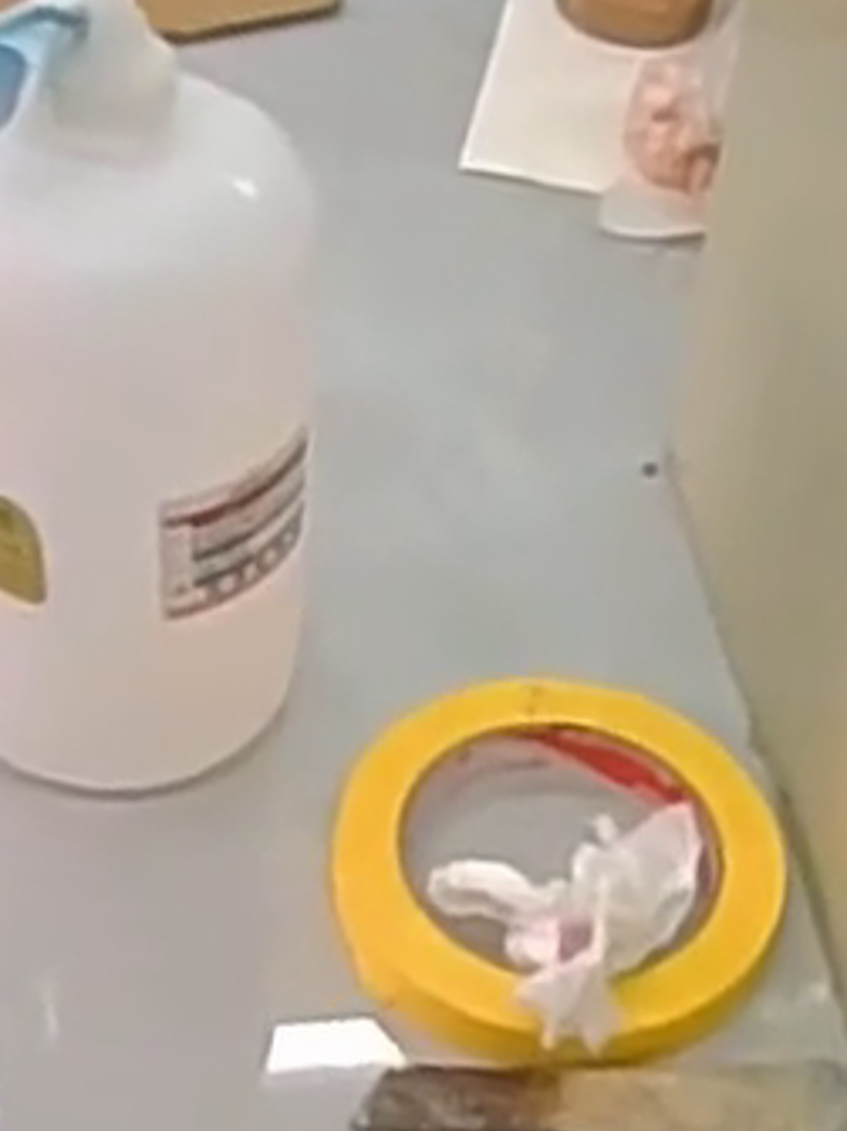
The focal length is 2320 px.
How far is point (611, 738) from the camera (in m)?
0.567
